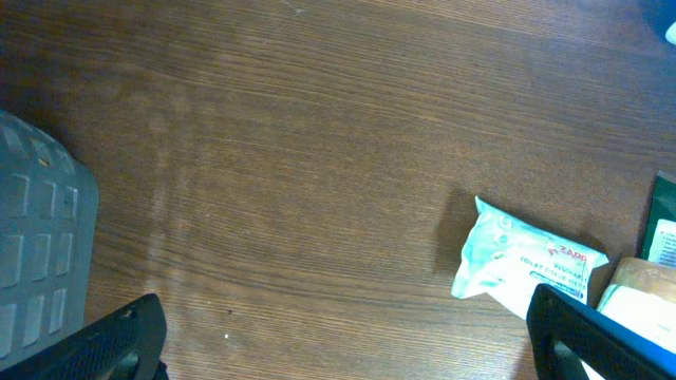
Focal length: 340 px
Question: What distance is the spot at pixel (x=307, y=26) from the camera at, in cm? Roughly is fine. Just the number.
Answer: 31

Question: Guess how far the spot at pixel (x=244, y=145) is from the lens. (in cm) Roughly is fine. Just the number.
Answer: 29

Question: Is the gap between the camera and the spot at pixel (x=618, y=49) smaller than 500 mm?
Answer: yes

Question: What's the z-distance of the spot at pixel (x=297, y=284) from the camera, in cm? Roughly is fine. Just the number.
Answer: 28

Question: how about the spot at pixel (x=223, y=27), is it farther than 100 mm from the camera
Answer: yes

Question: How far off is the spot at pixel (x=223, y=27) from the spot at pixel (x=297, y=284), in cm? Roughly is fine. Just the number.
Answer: 24

